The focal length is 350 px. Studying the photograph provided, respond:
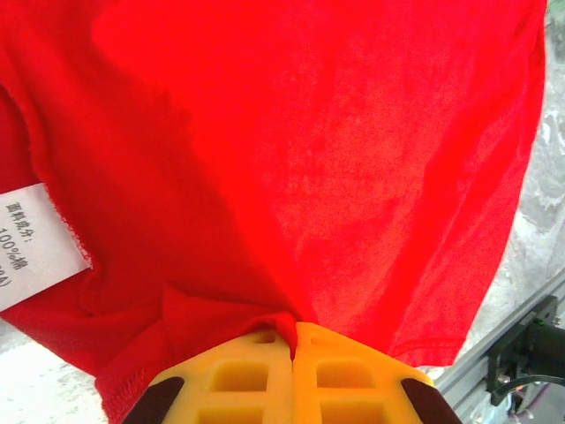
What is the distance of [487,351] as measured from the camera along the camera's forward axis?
364 mm

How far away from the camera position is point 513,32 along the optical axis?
0.905 ft

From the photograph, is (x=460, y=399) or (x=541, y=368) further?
(x=541, y=368)

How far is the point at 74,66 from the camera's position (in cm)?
10.3

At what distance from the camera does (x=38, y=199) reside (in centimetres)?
10.4

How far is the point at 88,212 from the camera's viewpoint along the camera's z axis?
11.2 centimetres

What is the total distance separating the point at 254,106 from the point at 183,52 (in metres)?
0.036

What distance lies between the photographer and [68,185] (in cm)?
10.8

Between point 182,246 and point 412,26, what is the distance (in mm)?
185

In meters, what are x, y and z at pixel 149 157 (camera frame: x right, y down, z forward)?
(-0.045, -0.018, 0.114)

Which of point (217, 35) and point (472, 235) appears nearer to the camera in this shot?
point (217, 35)

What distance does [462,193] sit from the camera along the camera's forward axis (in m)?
0.249

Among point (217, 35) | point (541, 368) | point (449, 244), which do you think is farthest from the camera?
point (541, 368)

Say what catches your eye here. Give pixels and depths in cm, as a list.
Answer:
- white care label [35, 239]: 10.3 cm

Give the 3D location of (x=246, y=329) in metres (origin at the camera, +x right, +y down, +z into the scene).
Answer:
(-0.010, 0.029, 0.086)

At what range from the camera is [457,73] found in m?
0.238

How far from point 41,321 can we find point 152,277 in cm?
3.4

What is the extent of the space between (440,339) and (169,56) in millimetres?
267
